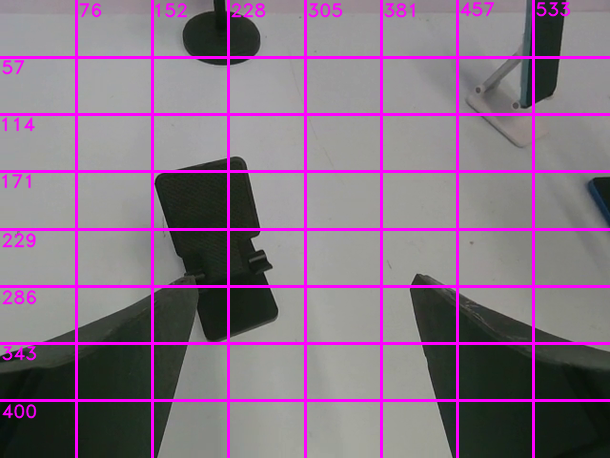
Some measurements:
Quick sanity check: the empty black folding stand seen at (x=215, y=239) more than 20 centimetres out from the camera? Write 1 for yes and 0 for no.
1
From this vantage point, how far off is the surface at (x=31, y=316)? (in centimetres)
33.4 centimetres
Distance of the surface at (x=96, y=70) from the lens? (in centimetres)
49.6 centimetres
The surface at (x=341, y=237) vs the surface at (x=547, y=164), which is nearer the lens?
the surface at (x=341, y=237)
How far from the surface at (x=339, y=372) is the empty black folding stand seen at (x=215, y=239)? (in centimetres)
16.5 centimetres
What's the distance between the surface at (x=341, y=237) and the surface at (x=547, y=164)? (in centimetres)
31.8 centimetres
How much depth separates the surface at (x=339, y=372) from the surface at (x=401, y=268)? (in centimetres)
6.0 centimetres
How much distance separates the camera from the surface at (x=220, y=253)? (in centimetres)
30.2 centimetres
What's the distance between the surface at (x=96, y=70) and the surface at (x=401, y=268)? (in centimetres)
47.3 centimetres
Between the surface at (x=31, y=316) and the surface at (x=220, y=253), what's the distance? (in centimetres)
19.1 centimetres
